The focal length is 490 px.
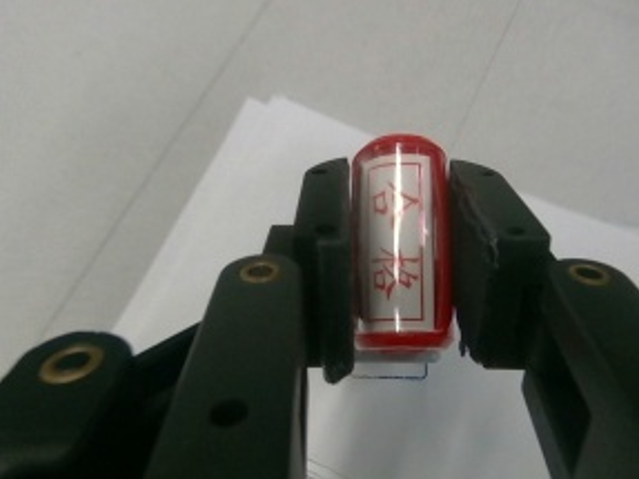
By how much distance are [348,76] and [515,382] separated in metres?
0.124

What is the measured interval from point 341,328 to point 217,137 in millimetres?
113

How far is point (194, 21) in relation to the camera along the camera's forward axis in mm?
197

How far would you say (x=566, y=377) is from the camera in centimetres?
7.4

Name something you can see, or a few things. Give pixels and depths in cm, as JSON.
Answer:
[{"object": "red stamp", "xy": [399, 248], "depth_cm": 10.2}]

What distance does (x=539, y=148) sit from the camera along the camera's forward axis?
17.0 cm

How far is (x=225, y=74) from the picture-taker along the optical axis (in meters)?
0.188

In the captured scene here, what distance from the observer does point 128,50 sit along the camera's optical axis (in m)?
0.195

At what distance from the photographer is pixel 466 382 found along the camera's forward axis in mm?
143

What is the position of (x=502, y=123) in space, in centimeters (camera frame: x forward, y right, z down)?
(17.4, 6.8, -4.3)

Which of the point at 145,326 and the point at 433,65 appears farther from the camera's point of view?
the point at 433,65

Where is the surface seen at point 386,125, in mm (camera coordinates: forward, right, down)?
(176, 25, -42)

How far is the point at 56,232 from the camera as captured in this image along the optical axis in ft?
0.561

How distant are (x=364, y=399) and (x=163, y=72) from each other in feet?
0.461

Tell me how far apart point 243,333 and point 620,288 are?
5.7cm

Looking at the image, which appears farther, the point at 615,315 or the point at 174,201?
the point at 174,201

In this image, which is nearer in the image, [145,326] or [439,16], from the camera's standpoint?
[145,326]

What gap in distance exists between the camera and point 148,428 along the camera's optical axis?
0.224 feet
